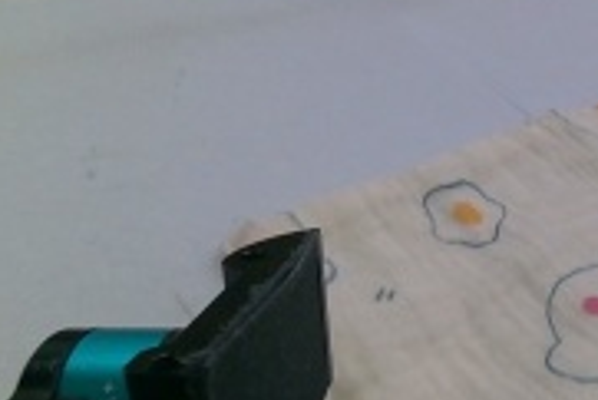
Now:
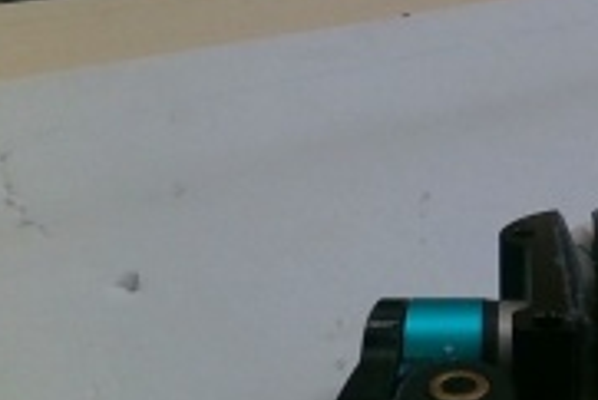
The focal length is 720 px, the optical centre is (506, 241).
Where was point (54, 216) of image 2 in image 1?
out of view
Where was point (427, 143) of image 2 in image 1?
[187, 39]
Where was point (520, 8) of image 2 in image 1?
out of view
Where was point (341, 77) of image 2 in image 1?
out of view
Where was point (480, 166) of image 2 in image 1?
[233, 53]
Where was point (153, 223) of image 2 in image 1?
out of view
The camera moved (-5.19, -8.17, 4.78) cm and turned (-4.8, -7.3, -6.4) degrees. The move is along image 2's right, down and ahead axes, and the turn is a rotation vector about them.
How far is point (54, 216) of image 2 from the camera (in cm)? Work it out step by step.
In image 1: out of view, so can't triangulate
Depth ≈ 19.4 cm
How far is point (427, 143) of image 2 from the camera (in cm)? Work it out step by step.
In image 1: (187, 39)
Lens distortion: small
With the camera's turn undone = (187, 39) rotated by (4.8, 7.3, 6.4) degrees = (311, -46)
Shift in y = -46 - 143 = -189 px
Pixels from centre = -46 - 241 = -287 px
Depth = (focal length · move down - pixels from centre · move ahead) / shift = (720 · (-8.17) - (-287) · 4.78) / (-189) = (-5882.4 - (-1371.86)) / (-189) = -4510.54 / (-189) = 23.9 cm
